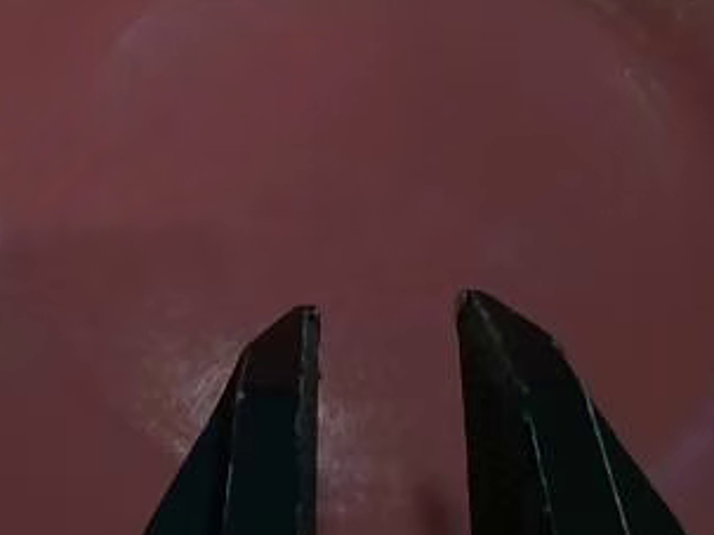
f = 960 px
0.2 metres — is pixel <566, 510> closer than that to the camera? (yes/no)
Yes.
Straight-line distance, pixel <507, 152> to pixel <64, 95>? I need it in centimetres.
Roughly 9.0 centimetres in a straight line.
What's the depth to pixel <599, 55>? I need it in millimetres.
Roughly 211 millimetres.
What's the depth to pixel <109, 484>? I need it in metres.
Its depth is about 0.149 metres.
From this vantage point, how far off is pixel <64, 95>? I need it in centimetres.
18.5 centimetres or so.
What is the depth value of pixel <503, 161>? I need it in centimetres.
Close to 19.4 centimetres.
